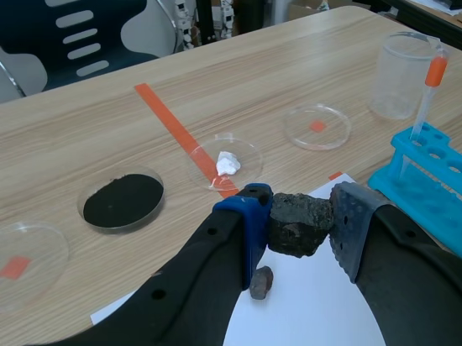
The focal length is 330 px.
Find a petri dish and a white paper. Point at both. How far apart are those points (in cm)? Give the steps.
Petri dish: at (316, 126), depth ≈ 44.9 cm
White paper: at (311, 339), depth ≈ 26.6 cm
Offset in the image plane ≈ 21.5 cm
Depth offset = 44.9 - 26.6 = 18.3 cm
Total distance = √(offset in the image plane² + depth offset²) = √(21.5² + 18.3²) = 28.2 cm
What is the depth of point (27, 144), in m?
0.415
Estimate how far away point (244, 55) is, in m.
0.577
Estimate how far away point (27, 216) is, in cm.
34.1
